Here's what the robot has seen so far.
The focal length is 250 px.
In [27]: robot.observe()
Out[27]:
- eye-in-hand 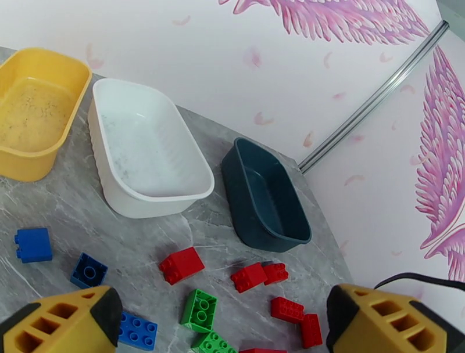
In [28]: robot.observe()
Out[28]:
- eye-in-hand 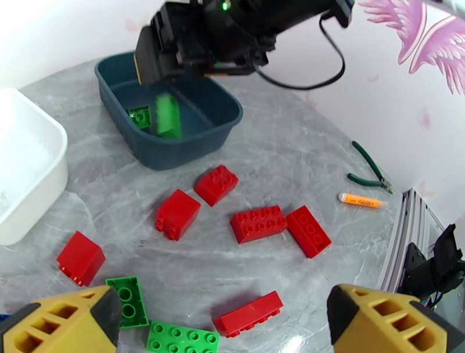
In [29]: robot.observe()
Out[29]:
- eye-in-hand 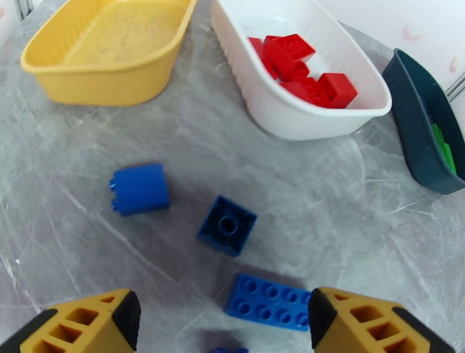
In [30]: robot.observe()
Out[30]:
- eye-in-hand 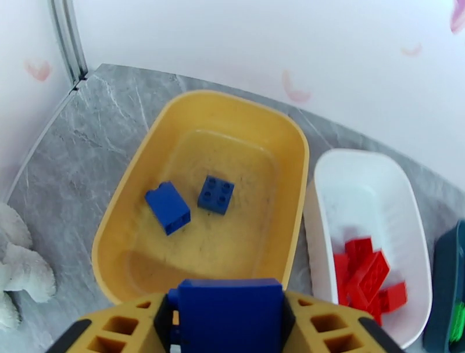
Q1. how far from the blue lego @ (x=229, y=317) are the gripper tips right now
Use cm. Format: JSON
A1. {"estimate_cm": 1.5}

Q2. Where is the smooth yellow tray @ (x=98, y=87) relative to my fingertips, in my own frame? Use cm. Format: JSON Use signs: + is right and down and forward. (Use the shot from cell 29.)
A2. {"right_cm": -10.4, "down_cm": -7.6, "forward_cm": 12.5}

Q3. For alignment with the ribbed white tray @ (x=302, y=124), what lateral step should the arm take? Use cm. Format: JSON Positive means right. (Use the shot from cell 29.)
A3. {"right_cm": 6.0}

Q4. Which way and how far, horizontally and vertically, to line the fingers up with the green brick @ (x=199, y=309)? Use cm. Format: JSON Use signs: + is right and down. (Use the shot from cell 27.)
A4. {"right_cm": -3.2, "down_cm": 17.0}

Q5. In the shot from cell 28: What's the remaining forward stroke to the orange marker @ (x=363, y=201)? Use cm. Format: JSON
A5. {"estimate_cm": 26.1}

